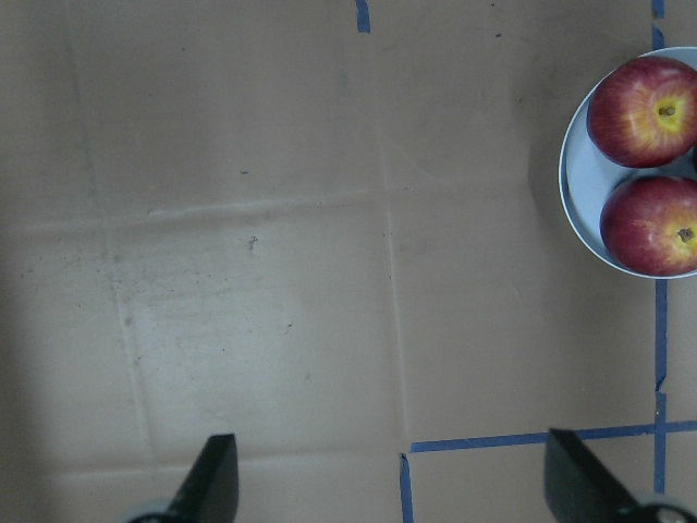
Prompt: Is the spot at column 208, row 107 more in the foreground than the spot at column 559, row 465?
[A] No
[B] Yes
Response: [A] No

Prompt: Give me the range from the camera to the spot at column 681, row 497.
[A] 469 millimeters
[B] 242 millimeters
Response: [A] 469 millimeters

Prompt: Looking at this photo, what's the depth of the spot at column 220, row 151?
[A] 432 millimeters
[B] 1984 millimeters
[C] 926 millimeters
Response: [A] 432 millimeters

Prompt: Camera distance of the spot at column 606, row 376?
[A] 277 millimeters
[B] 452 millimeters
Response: [B] 452 millimeters

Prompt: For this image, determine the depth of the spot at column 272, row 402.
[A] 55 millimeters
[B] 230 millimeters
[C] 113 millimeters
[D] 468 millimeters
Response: [D] 468 millimeters

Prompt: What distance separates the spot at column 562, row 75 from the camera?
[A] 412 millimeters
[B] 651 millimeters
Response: [A] 412 millimeters

